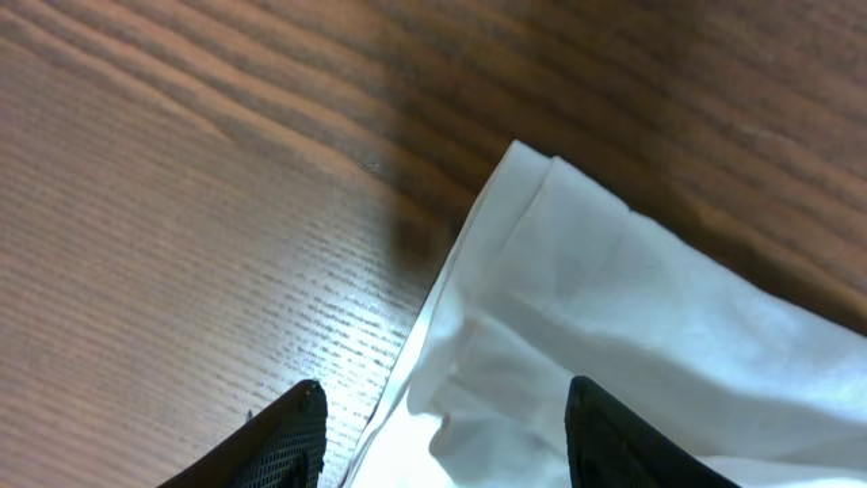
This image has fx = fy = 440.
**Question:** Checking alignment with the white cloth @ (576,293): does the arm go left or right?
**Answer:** right

